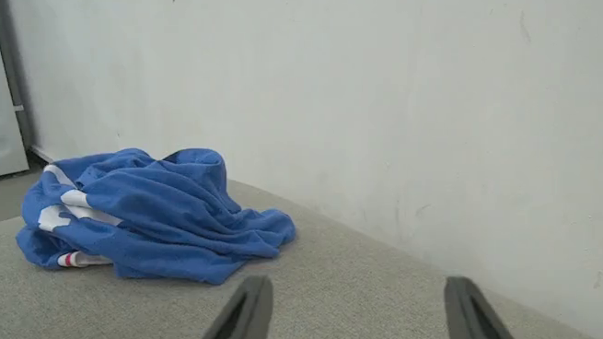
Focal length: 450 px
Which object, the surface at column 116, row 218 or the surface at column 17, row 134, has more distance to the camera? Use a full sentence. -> Of the surface at column 116, row 218 and the surface at column 17, row 134, the one sitting further away is the surface at column 17, row 134.
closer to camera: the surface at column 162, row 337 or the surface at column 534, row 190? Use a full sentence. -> In this photo, of the surface at column 162, row 337 and the surface at column 534, row 190, the one closer to the camera is the surface at column 162, row 337.
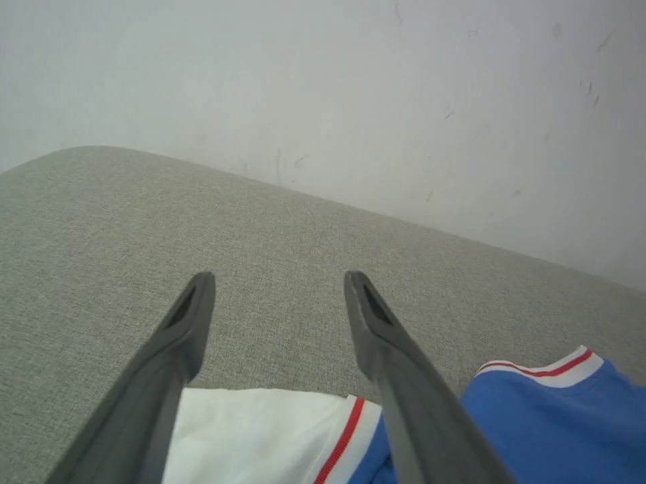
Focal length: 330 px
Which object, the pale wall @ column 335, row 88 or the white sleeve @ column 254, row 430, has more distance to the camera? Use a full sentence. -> Of the pale wall @ column 335, row 88 and the white sleeve @ column 254, row 430, the one sitting further away is the pale wall.
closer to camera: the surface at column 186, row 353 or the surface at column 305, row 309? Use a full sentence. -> In this photo, of the surface at column 186, row 353 and the surface at column 305, row 309, the one closer to the camera is the surface at column 186, row 353.
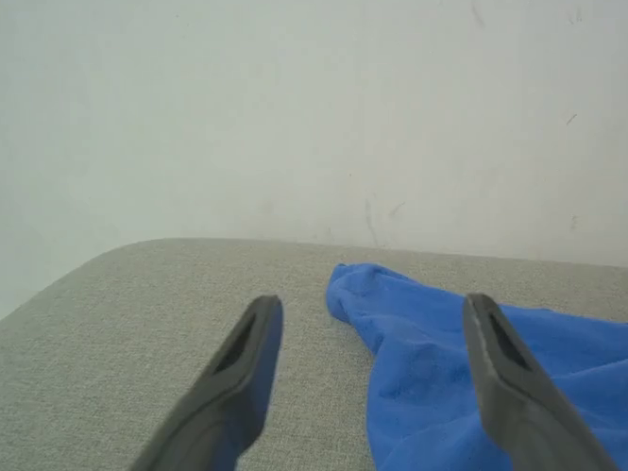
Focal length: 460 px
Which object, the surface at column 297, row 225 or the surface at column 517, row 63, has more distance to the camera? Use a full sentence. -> Of the surface at column 297, row 225 and the surface at column 517, row 63, the one sitting further away is the surface at column 297, row 225.
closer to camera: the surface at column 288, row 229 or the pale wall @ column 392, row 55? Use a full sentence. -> In this photo, of the surface at column 288, row 229 and the pale wall @ column 392, row 55, the one closer to the camera is the pale wall @ column 392, row 55.
